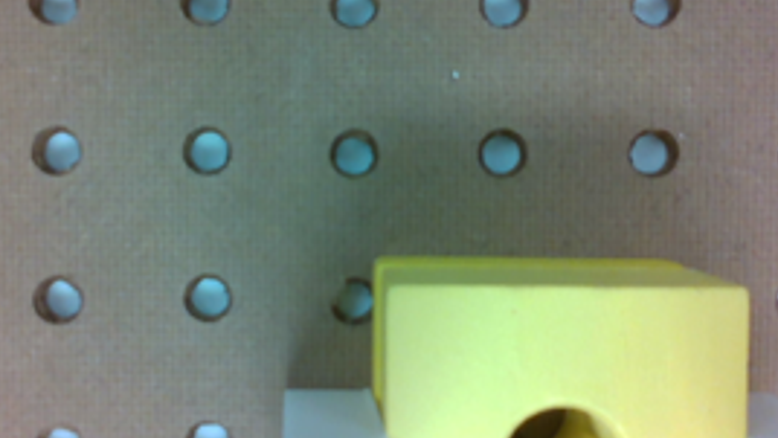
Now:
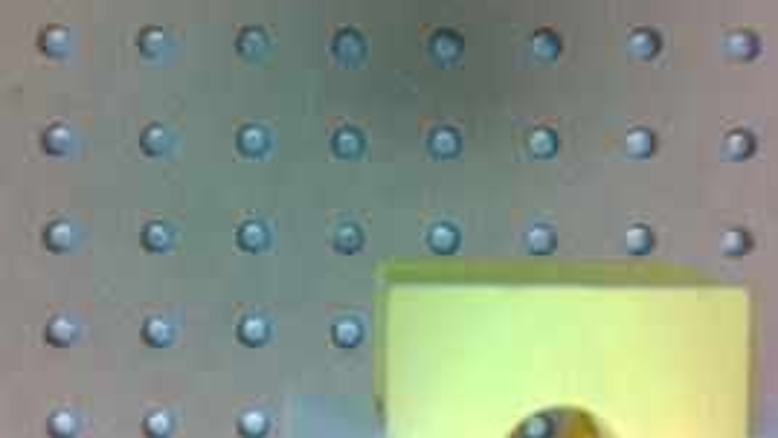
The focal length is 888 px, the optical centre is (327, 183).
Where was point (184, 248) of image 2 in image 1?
[101, 317]
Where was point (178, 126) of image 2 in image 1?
[93, 129]
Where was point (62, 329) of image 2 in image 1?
out of view
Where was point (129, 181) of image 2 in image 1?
[17, 213]
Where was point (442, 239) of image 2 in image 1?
hidden
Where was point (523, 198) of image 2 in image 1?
[623, 238]
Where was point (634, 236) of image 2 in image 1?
out of view
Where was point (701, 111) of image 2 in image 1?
out of view
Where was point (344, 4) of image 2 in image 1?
out of view
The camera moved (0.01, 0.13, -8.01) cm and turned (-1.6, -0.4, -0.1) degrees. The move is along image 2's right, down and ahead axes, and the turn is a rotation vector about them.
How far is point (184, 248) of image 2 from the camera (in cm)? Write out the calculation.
In image 1: (101, 317)
Lens distortion: small
Without the rotation = (101, 317) rotated by (1.6, 0.4, 0.1) degrees = (108, 291)
Shift in x = 108 - 184 = -76 px
Pixels from centre = 108 - 327 = -219 px
Depth = (focal length * move right - pixels from centre * move ahead) / shift = (888 * 0.01 - (-219) * (-8.01)) / (-76) = (8.88 - 1754.19) / (-76) = -1745.31 / (-76) = 23.0 cm
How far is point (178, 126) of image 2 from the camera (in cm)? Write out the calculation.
In image 1: (93, 129)
Lens distortion: small
Without the rotation = (93, 129) rotated by (1.6, 0.4, 0.1) degrees = (99, 104)
Shift in x = 99 - 178 = -79 px
Pixels from centre = 99 - 327 = -228 px
Depth = (focal length * move right - pixels from centre * move ahead) / shift = (888 * 0.01 - (-228) * (-8.01)) / (-79) = (8.88 - 1826.28) / (-79) = -1817.4 / (-79) = 23.0 cm
